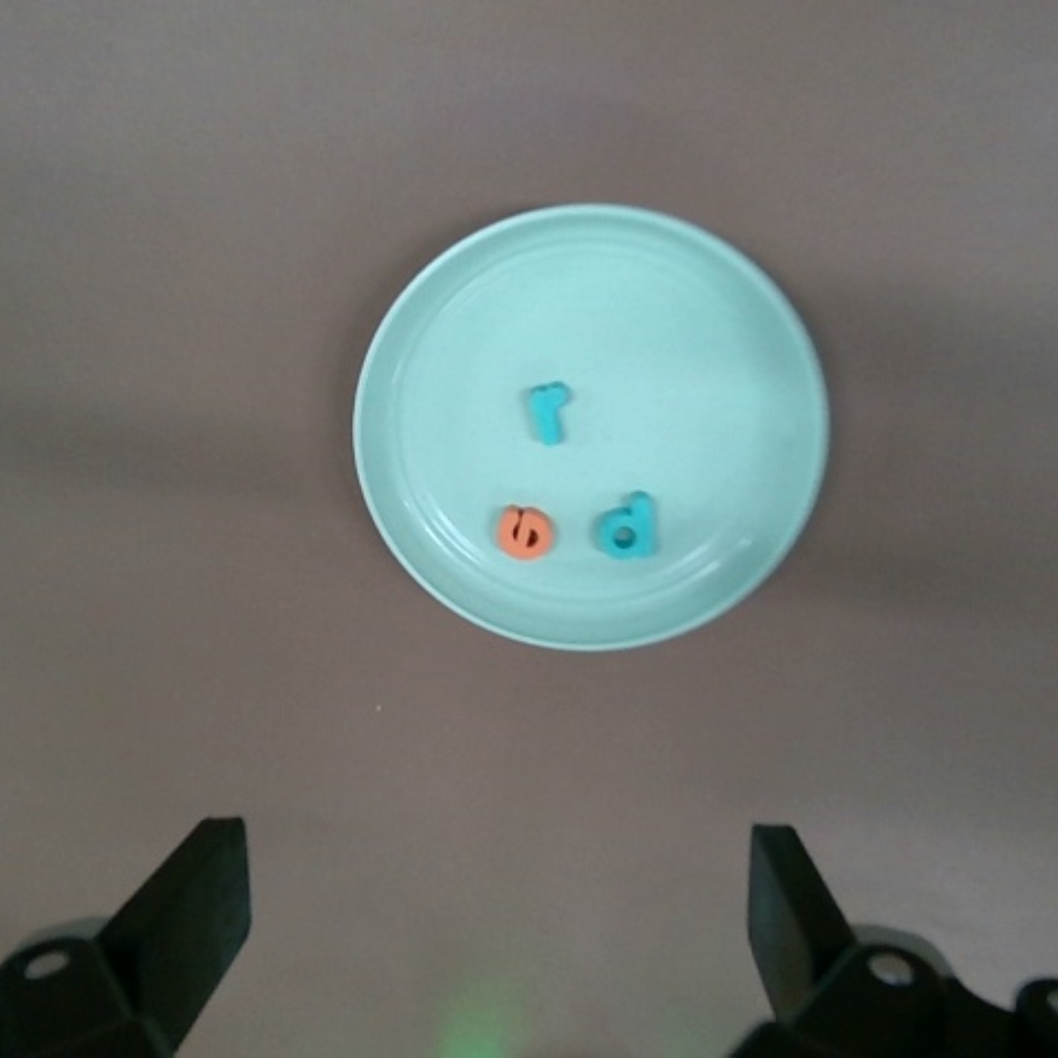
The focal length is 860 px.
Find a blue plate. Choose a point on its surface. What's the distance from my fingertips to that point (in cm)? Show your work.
Where the fingertips would meet: pixel (507, 843), depth ≈ 16.4 cm
Blue plate: pixel (673, 474), depth ≈ 38.7 cm
Forward = object depth - fingertip depth = 38.7 - 16.4 = 22.3 cm
Right of the fingertips ≈ 6.1 cm
Down from the fingertips ≈ -8.6 cm
Distance = √(forward² + right² + down²) = √(22.3² + 6.1² + (-8.6)²) = 24.7 cm
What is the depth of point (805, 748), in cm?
45.8
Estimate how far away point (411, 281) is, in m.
0.359
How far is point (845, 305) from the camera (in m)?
0.356
